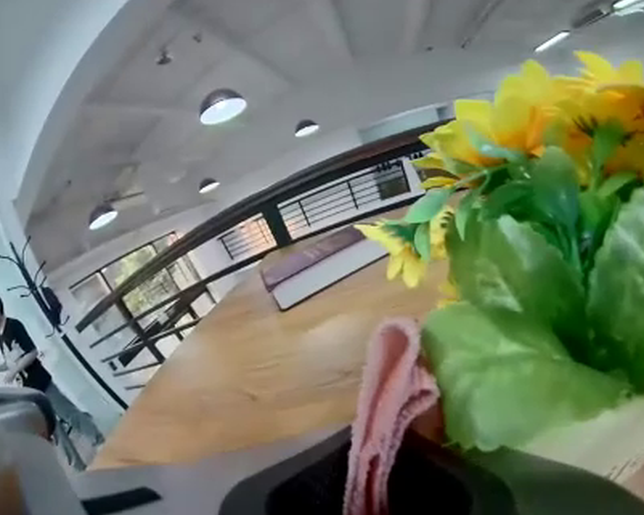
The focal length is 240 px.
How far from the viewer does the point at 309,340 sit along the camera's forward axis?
0.872 ft

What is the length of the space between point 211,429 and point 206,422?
0.015 metres

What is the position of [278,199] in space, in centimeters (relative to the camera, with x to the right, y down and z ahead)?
(-16.5, -21.8, 94.8)

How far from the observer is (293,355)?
25.3 centimetres

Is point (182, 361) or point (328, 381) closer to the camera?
point (328, 381)

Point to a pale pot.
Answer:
[620, 440]

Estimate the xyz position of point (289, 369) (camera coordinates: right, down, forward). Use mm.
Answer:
(-36, 111, 232)

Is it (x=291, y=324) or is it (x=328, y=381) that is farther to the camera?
(x=291, y=324)

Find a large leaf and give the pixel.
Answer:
(524, 368)

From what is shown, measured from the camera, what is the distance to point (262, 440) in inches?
6.35

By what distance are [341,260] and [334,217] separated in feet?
19.732

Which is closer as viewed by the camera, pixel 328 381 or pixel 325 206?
pixel 328 381

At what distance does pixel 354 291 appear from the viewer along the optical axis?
0.331m

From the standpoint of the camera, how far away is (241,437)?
173mm

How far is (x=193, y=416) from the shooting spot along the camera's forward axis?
22.7 centimetres

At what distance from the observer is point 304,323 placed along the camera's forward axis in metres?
0.307

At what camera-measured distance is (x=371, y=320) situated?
0.818ft

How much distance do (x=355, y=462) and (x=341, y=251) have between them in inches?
12.85

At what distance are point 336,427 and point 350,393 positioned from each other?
30 mm
